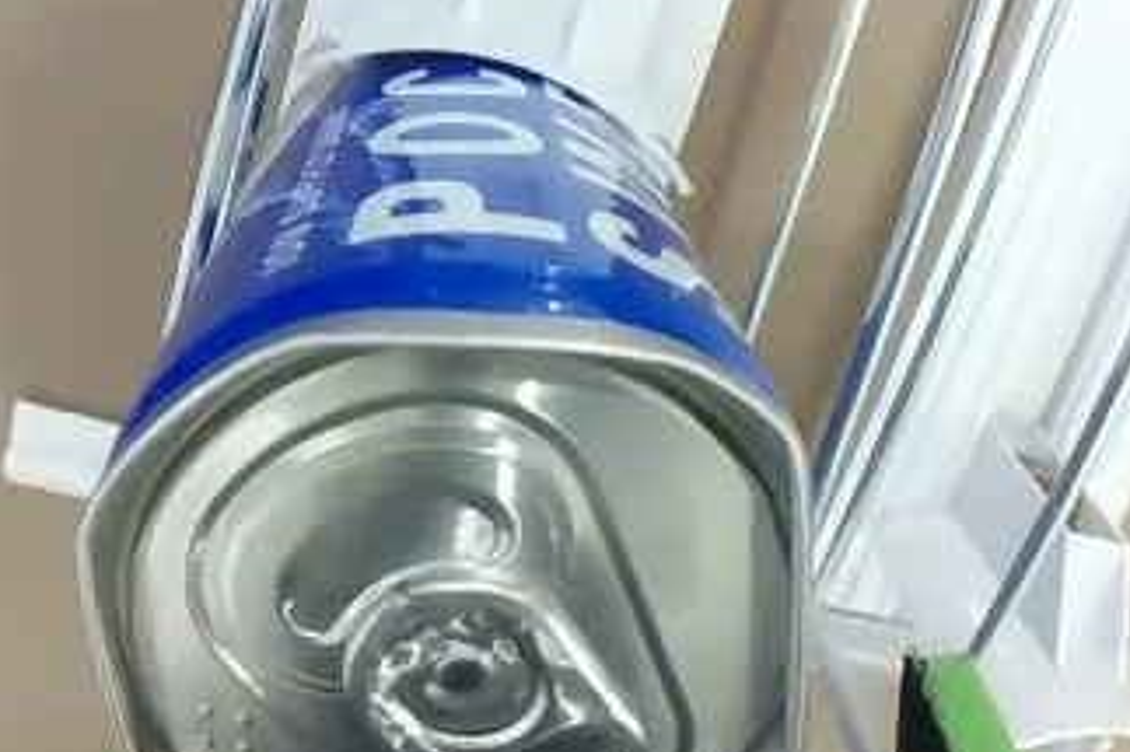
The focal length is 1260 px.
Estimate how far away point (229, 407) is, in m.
0.072
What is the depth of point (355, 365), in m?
0.071
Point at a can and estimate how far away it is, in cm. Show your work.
Pixel: (442, 529)
Edges: (101, 486), (803, 509)
Apparent size = sqrt((803 - 101)**2 + (509 - 486)**2) = 702 px
Physical size ~ 4.4 cm
Distance = focal length * physical size / apparent size = 1260 * 4.4 / 702 = 7.9 cm
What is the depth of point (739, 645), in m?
0.083
